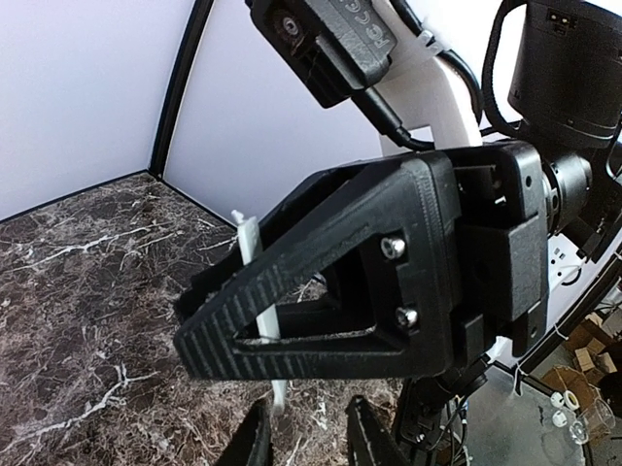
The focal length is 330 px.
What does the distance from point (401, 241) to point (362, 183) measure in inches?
0.73

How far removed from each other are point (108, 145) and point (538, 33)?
746mm

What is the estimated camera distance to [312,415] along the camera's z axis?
1.314ft

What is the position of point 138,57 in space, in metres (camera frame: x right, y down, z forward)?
(-0.338, -0.363, 0.562)

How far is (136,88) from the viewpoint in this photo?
61.0 cm

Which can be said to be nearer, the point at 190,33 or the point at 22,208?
the point at 22,208

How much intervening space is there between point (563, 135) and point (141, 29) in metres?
0.702

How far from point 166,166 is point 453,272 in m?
0.856

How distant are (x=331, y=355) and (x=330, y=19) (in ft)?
0.313

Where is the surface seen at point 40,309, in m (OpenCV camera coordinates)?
(-0.356, 0.101, 0.347)

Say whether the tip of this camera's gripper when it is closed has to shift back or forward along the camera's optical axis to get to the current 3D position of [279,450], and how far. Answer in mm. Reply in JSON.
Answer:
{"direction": "back", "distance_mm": 29}

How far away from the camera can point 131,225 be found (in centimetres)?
56.4

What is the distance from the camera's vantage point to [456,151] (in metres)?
0.090

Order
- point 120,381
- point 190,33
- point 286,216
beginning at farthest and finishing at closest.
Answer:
point 190,33 → point 120,381 → point 286,216

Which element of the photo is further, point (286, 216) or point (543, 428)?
point (543, 428)

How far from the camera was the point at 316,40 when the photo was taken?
0.286 feet

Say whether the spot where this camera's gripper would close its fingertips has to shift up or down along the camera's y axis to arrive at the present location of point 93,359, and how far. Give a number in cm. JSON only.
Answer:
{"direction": "down", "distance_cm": 10.0}

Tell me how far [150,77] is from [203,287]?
27.77 inches

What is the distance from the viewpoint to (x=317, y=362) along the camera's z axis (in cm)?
8.7

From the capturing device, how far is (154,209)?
63.5 centimetres

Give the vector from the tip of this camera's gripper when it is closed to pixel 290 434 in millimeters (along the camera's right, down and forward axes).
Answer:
(-19, 195, 271)

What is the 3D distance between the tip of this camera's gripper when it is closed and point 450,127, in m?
0.100

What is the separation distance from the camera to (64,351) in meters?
0.321

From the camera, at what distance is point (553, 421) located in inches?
20.35

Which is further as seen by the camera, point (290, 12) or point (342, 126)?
point (342, 126)

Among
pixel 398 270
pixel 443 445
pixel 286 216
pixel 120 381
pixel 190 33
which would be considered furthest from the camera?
pixel 190 33

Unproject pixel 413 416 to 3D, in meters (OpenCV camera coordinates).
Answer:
(0.168, 0.277, 0.436)
